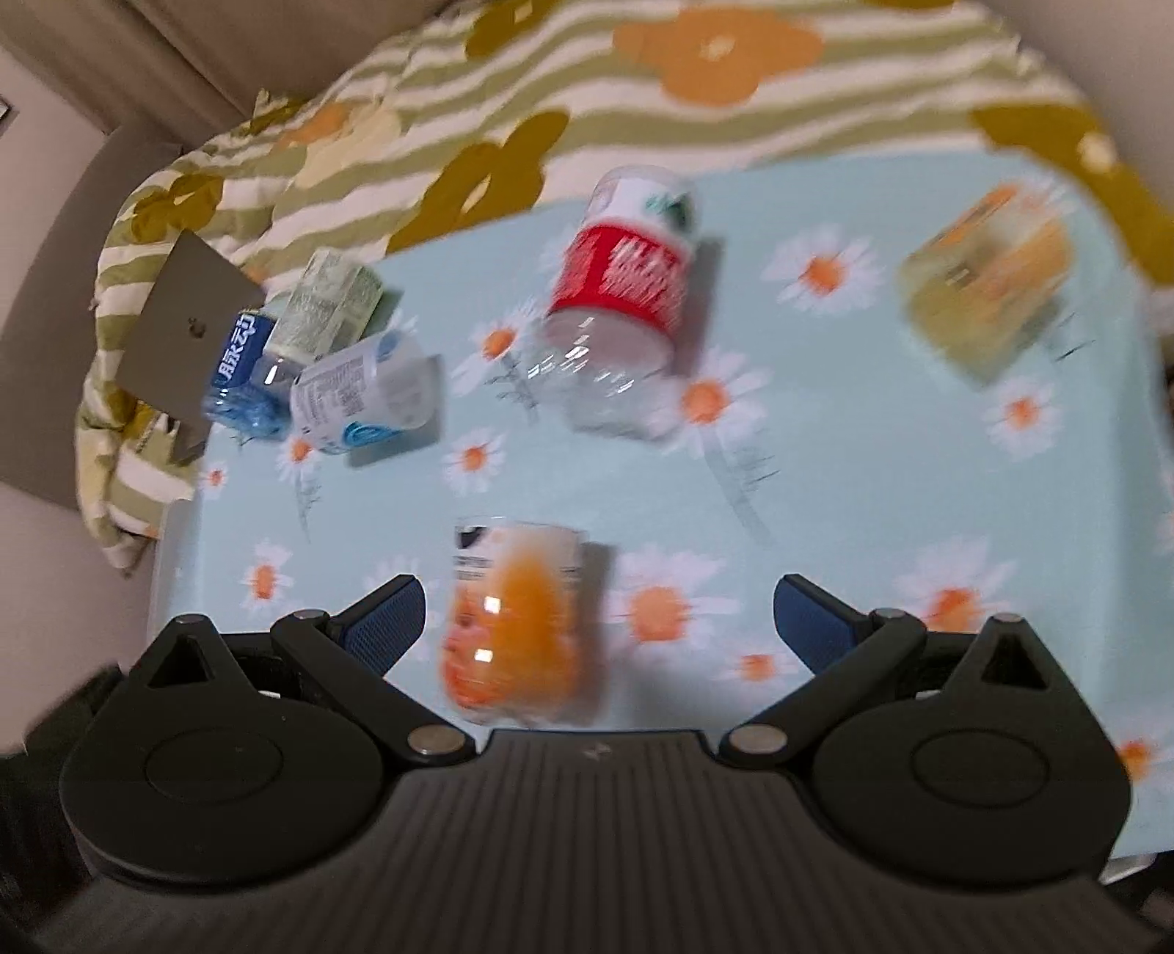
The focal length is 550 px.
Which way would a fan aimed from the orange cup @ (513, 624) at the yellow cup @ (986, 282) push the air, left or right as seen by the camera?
Right.
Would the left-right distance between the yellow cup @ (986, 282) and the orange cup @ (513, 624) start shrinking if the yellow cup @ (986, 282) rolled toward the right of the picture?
No.
